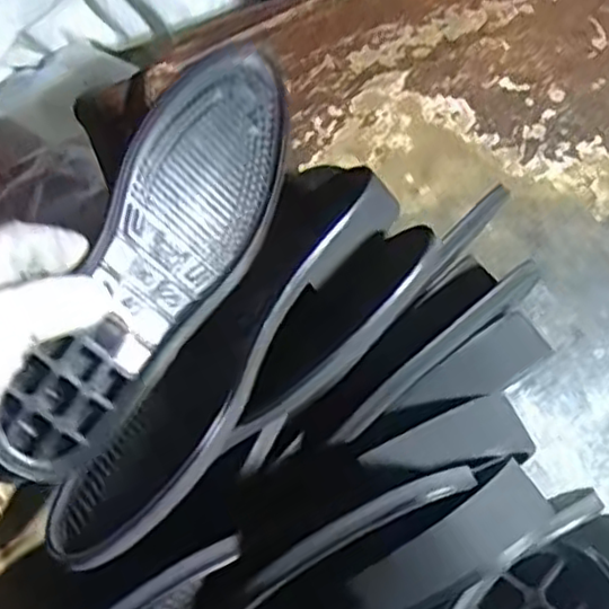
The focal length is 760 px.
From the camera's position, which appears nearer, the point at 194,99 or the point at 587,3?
the point at 194,99

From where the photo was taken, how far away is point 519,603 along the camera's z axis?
38.5cm

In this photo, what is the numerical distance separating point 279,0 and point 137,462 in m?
0.47

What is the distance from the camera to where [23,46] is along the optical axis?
3.067ft

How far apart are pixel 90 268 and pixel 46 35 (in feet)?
2.18

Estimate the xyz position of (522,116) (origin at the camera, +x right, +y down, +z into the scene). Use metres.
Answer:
(0.179, -0.155, 0.638)

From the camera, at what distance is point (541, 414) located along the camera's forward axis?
487mm

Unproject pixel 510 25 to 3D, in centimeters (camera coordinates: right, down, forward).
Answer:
(18.5, -25.3, 69.5)

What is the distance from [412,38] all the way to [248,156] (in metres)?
0.30

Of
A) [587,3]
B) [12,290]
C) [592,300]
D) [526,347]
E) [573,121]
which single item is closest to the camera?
[12,290]

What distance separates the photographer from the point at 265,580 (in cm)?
34.7

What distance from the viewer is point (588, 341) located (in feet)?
1.72

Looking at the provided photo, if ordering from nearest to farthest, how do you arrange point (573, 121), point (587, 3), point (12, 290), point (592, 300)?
point (12, 290) → point (592, 300) → point (573, 121) → point (587, 3)

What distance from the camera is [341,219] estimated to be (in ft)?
1.41

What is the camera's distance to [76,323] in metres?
0.39

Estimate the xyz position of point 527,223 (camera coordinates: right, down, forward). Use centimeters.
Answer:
(16.3, -6.0, 57.4)

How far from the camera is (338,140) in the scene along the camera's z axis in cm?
61.0

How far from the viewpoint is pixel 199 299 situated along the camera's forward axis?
43.4 cm

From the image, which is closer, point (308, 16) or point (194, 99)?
point (194, 99)

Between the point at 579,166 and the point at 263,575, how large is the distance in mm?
418

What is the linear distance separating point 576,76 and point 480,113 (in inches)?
4.06

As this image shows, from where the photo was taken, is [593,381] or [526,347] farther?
[593,381]

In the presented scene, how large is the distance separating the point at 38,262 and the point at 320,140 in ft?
0.93
